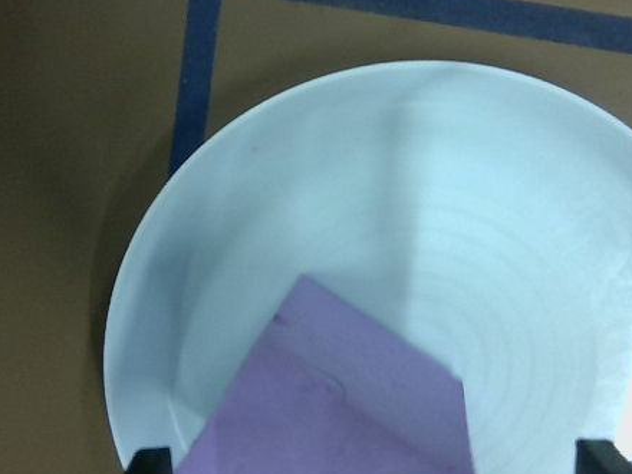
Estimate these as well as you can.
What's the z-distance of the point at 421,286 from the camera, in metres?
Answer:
about 0.210 metres
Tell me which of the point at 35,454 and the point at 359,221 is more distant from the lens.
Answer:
the point at 35,454
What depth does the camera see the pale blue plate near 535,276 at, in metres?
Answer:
about 0.209 metres
